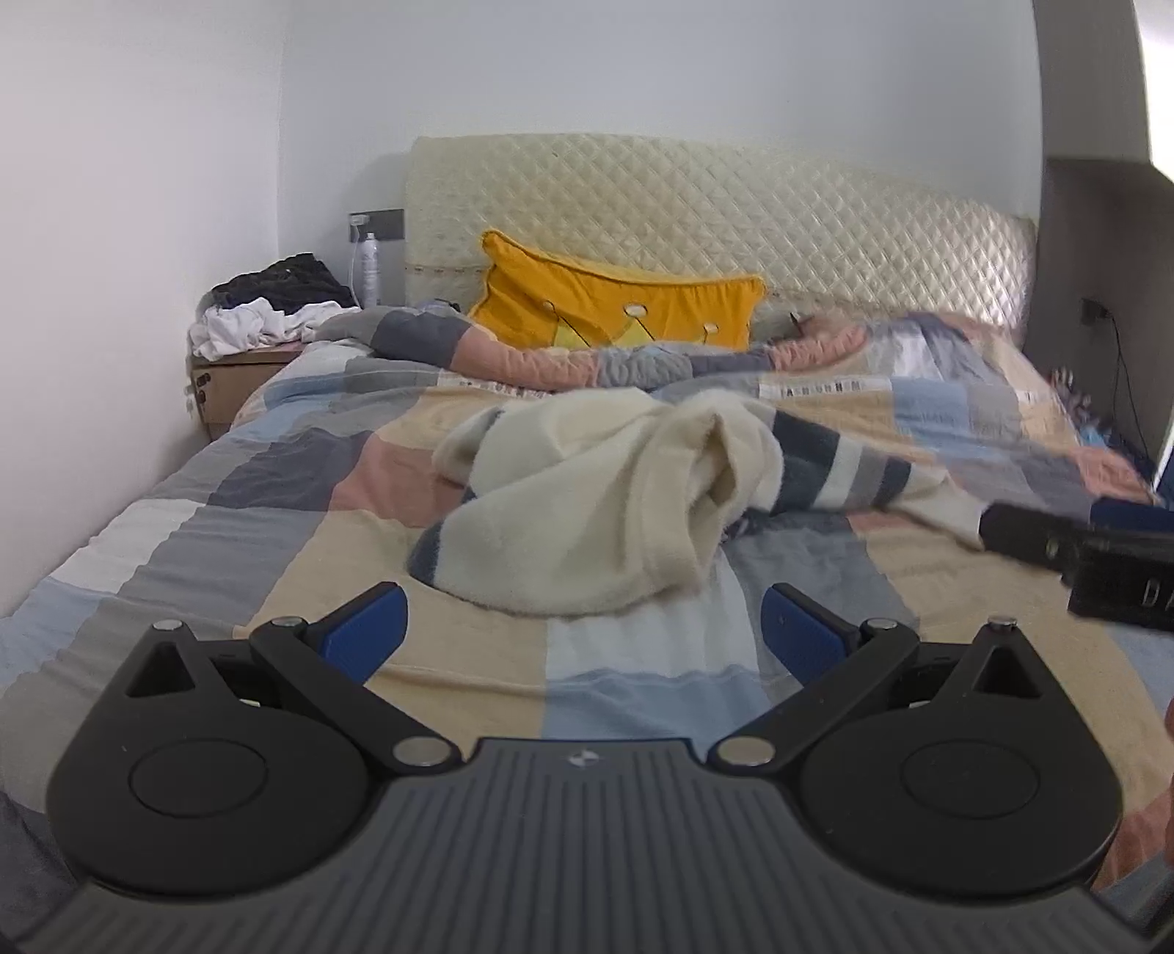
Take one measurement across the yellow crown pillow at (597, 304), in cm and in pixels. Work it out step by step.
Actual span ≈ 57.8 cm
Opposite edges: (483, 284), (749, 331)
Apparent span = sqrt((749 - 483)^2 + (331 - 284)^2) = 270 px
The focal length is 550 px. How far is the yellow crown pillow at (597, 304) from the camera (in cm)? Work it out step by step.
Depth = focal length * actual span / apparent span = 550 * 57.8 / 270 = 117.7 cm
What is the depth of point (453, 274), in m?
1.26
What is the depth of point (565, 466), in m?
0.47
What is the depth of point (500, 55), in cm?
114.2
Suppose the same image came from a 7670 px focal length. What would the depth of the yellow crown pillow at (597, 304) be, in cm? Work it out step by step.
Depth = focal length * actual span / apparent span = 7670 * 57.8 / 270 = 1641.9 cm
